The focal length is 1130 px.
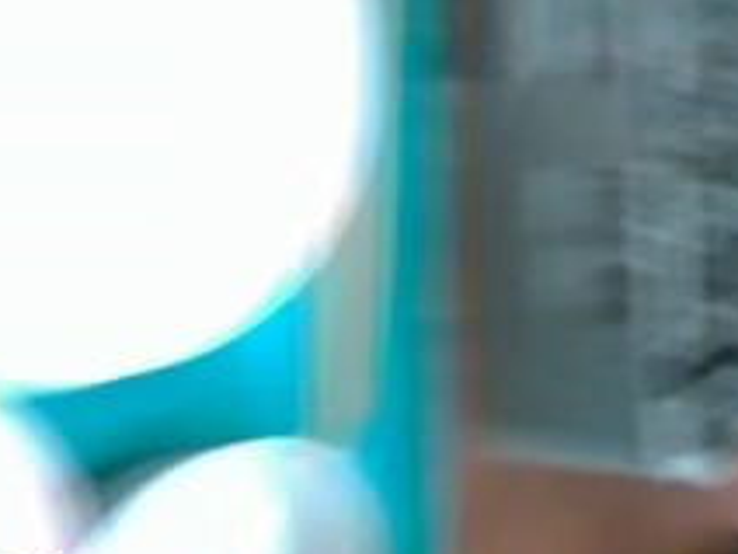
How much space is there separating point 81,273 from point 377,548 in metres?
0.173

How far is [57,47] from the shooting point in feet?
1.159

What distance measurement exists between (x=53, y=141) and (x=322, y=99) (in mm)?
93

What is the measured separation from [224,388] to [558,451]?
15.4 centimetres

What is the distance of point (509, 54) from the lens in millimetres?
459

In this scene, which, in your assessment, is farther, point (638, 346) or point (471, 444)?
point (471, 444)

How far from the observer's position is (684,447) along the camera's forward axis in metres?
0.458

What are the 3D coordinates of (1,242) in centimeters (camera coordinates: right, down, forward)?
(-10.0, -1.0, 34.7)

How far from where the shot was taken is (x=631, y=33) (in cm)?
41.5

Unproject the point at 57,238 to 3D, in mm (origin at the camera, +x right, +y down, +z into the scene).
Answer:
(-88, -12, 358)

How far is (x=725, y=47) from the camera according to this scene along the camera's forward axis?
0.580 m

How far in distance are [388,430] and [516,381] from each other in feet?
0.209

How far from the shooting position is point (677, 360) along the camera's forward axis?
43.7 centimetres

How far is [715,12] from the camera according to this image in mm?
570

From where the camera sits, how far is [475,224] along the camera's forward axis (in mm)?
489

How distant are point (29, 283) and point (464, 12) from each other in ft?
0.693

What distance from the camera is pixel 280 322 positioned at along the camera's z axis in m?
0.423

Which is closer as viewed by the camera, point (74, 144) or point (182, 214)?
point (74, 144)

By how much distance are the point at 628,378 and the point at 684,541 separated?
22.6cm

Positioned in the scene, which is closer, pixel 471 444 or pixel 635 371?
pixel 635 371

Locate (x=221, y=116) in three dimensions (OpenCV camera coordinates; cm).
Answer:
(-4.6, -5.3, 39.2)

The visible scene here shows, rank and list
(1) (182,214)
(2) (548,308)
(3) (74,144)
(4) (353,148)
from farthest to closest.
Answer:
(2) (548,308), (4) (353,148), (1) (182,214), (3) (74,144)

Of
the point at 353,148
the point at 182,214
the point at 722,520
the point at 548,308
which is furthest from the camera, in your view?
the point at 722,520
